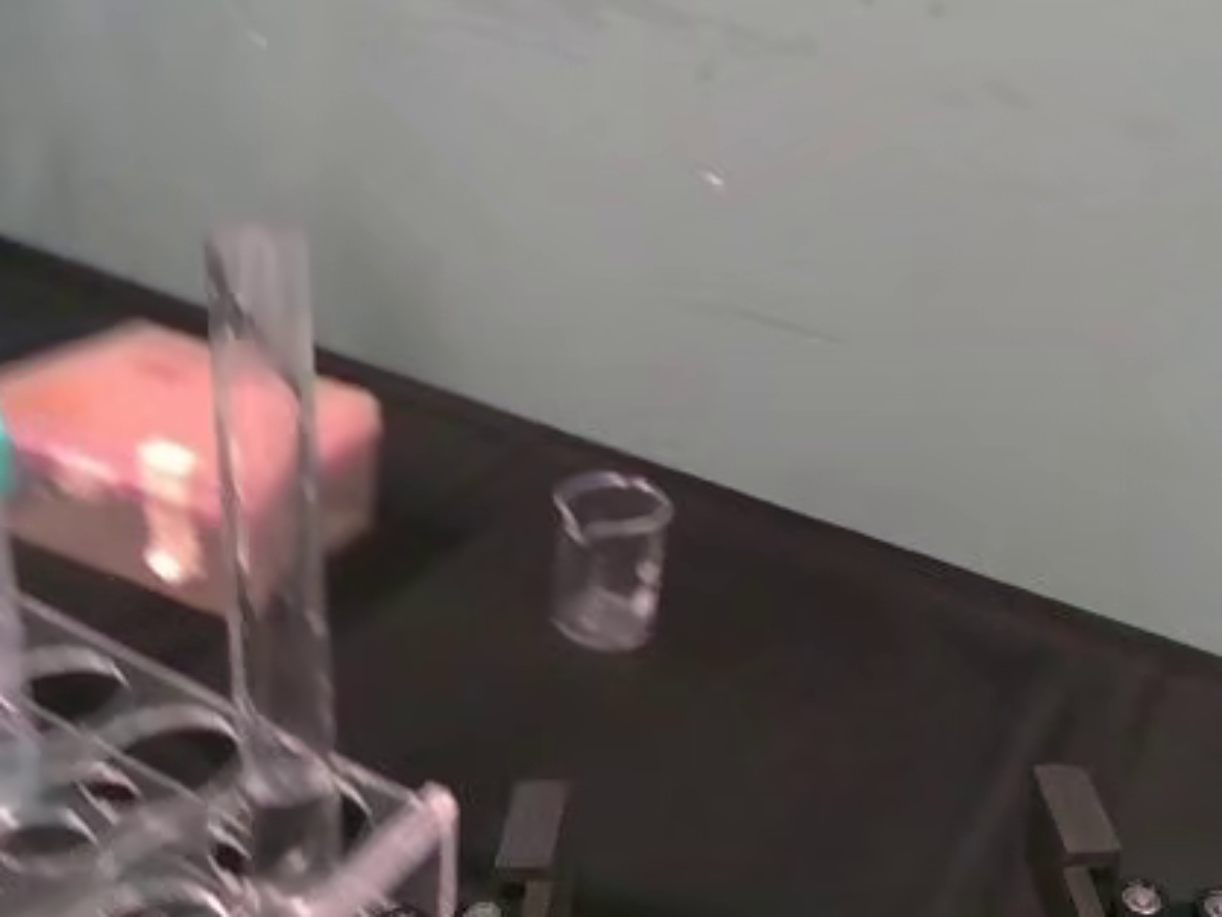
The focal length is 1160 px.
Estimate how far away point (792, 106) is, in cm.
74.1
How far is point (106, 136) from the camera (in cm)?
102.5
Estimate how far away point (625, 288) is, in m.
0.843
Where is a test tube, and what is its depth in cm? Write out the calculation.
Position in the image: (265, 452)
Edges: (225, 564), (319, 559)
Span in the image = √((319 − 225)² + (564 − 559)²) = 94 px
True span ≈ 1.7 cm
Distance = focal length × true span ÷ span in the image = 1160 × 1.7 ÷ 94 = 21.0 cm
